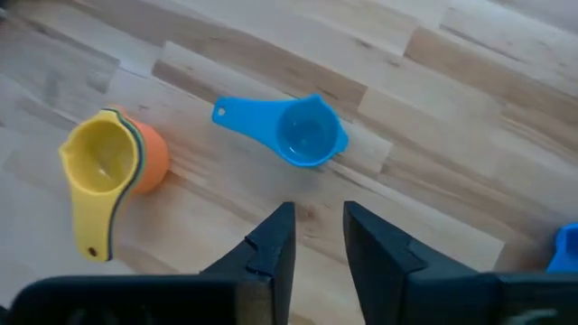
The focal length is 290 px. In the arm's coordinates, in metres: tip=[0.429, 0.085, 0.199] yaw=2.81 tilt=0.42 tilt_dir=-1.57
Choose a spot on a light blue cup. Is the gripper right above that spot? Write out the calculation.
Light blue cup: at (293, 125)
Where the gripper would land: (333, 187)
Offset right in the picture ~ -0.039 m
Offset up in the picture ~ 0.065 m
Picture right, in the arm's axes = (cos(yaw), sin(yaw)) = (cos(2.81), sin(2.81)) = (-0.946, 0.326)
Picture up, in the arm's axes = (-sin(yaw), cos(yaw)) = (-0.326, -0.946)
Move = offset right * picture right + offset up * picture up = -0.039 * (-0.946, 0.326) + 0.065 * (-0.326, -0.946) = (0.016, -0.074) m
Target = tip + move = (0.429, 0.085) + (0.016, -0.074) = (0.445, 0.011) m
Length of the move = sqrt(0.016**2 + (-0.074)**2) = 0.076 m
Lined up (within 0.02 m)? 0.076 >= 0.02, so no
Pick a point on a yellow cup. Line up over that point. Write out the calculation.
Yellow cup: at (113, 152)
Where the gripper would land: (333, 187)
Offset right in the picture ~ -0.216 m
Offset up in the picture ~ 0.036 m
Picture right, in the arm's axes = (cos(yaw), sin(yaw)) = (cos(2.81), sin(2.81)) = (-0.946, 0.326)
Picture up, in the arm's axes = (-sin(yaw), cos(yaw)) = (-0.326, -0.946)
Move = offset right * picture right + offset up * picture up = -0.216 * (-0.946, 0.326) + 0.036 * (-0.326, -0.946) = (0.193, -0.104) m
Target = tip + move = (0.429, 0.085) + (0.193, -0.104) = (0.622, -0.019) m
Length of the move = sqrt(0.193**2 + (-0.104)**2) = 0.219 m
Already lined up (within 0.02 m)? 0.219 >= 0.02, so no
